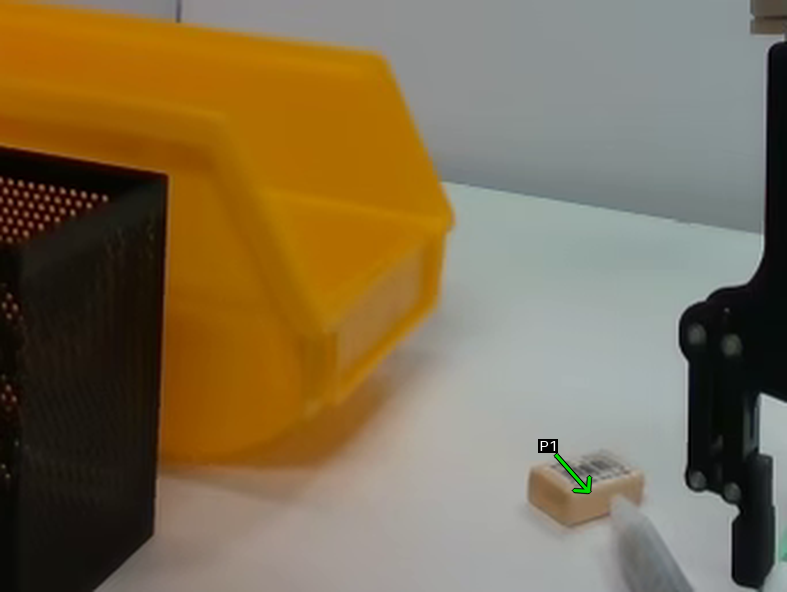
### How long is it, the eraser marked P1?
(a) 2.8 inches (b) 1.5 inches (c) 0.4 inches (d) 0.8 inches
b

